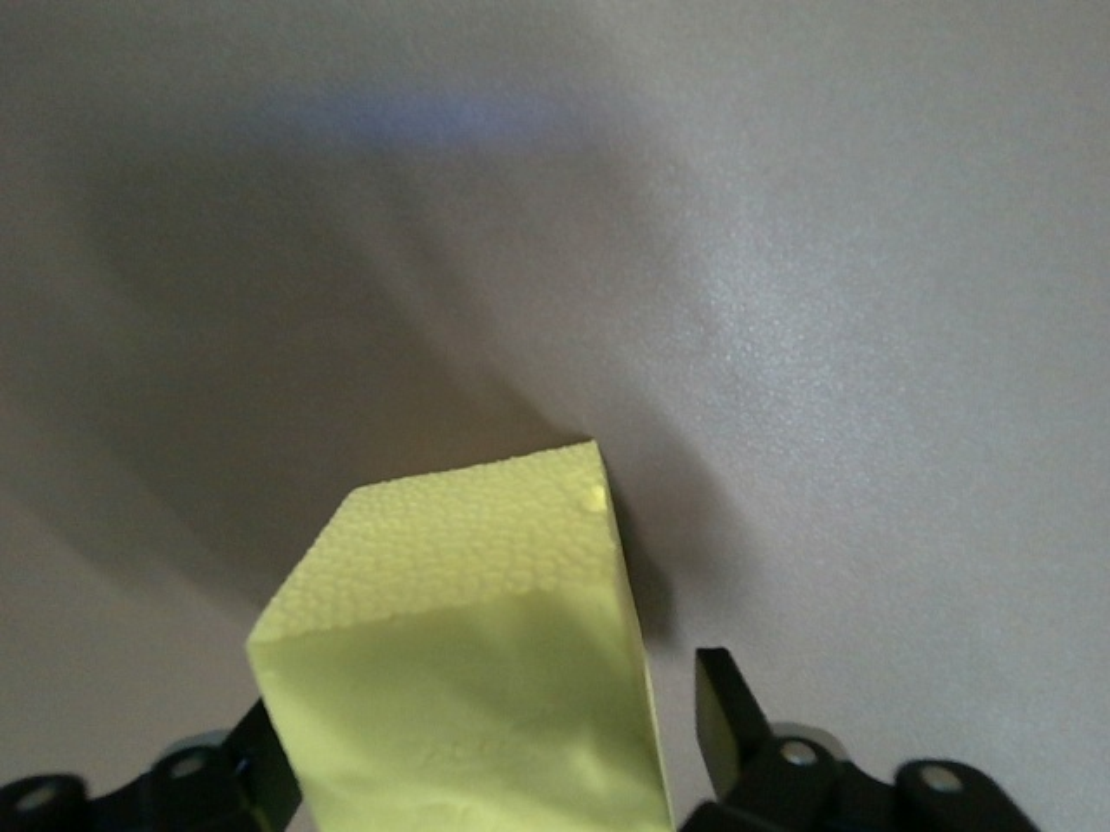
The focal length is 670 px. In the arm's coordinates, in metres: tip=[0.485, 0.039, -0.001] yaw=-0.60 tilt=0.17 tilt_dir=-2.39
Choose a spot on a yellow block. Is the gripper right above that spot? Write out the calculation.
Yellow block: pixel (448, 649)
Spot straight below the gripper: (516, 649)
Gap right in the picture ≈ -0.004 m
Gap up in the picture ≈ 0.042 m
Picture right, in the arm's axes = (cos(yaw), sin(yaw)) = (cos(-0.60), sin(-0.60)) = (0.825, -0.565)
Picture up, in the arm's axes = (-sin(yaw), cos(yaw)) = (0.565, 0.825)
Move = gap right × picture right + gap up × picture up = -0.004 × (0.825, -0.565) + 0.042 × (0.565, 0.825) = (0.020, 0.037) m
New position = tip + move = (0.485, 0.039) + (0.020, 0.037) = (0.505, 0.076) m
Distance to move = √(0.020² + 0.037²) = 0.042 m
Lined up (within 0.02 m)? 0.042 ≥ 0.02, so no
